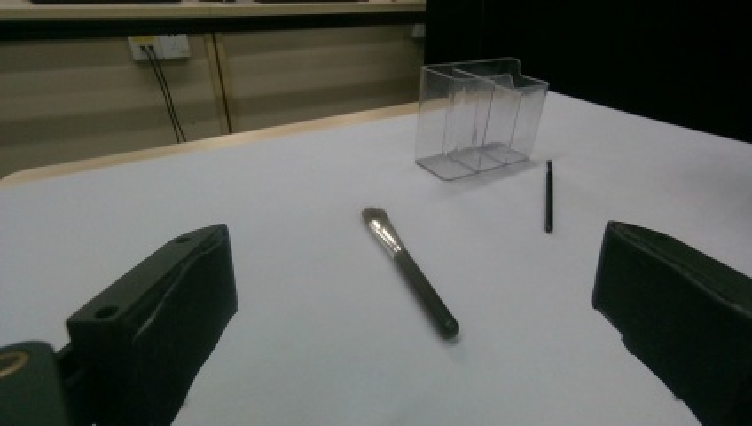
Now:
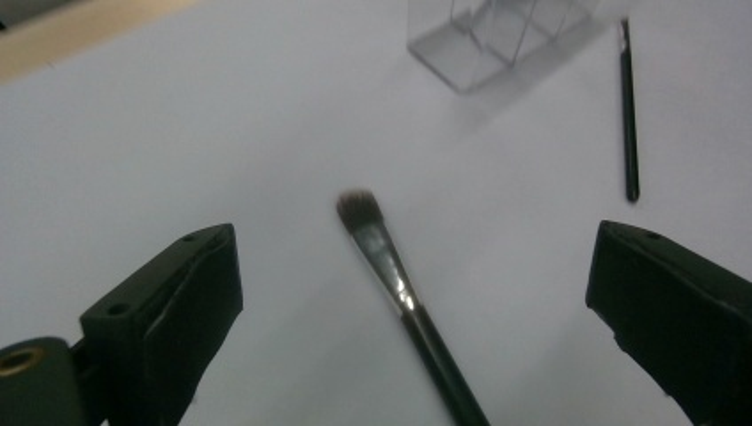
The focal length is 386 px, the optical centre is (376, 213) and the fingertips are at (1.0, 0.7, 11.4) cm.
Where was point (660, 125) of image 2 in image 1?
[569, 204]
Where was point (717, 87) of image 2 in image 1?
[606, 192]
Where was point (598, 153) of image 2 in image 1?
[529, 213]
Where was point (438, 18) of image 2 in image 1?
[435, 152]
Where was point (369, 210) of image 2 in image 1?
[381, 213]
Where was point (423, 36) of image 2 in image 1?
[425, 158]
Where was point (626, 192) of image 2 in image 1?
[546, 229]
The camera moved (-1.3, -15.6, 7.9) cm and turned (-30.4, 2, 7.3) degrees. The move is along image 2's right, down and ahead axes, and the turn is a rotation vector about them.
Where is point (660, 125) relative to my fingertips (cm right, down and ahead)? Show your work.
Same point in image 1: (569, 204)
Lens distortion: small
Without the rotation = (569, 204) rotated by (30.4, -2, -7.3) degrees = (570, -54)
Disparity in y = -54 - 125 = -179 px
Pixels from centre = -54 - 213 = -267 px
Depth = (focal length * move down - pixels from centre * move ahead) / disparity = (386 * (-15.6) - (-267) * 7.9) / (-179) = (-6021.6 - (-2109.3)) / (-179) = -3912.3 / (-179) = 21.9 cm
Right of the camera: about 16.3 cm
Down from the camera: about -5.1 cm
From the fingertips = (right, down, depth) - fingertips = (16.3, -5.1, 21.9) - (1.0, 0.7, 11.4) = (15.3, -5.8, 10.5) cm
Between the fingers? no
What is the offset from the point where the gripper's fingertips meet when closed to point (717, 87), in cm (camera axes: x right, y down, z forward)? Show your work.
Same point in image 1: (606, 192)
Lens distortion: small
Without the rotation = (606, 192) rotated by (30.4, -2, -7.3) degrees = (616, -77)
Disparity in y = -77 - 87 = -164 px
Pixels from centre = -77 - 213 = -290 px
Depth = (focal length * move down - pixels from centre * move ahead) / disparity = (386 * (-15.6) - (-290) * 7.9) / (-164) = (-6021.6 - (-2291)) / (-164) = -3730.6 / (-164) = 22.7 cm
Right of the camera: about 20.2 cm
Down from the camera: about -7.5 cm
From the fingertips = (right, down, depth) - fingertips = (20.2, -7.5, 22.7) - (1.0, 0.7, 11.4) = (19.2, -8.2, 11.3) cm
Between the fingers? no
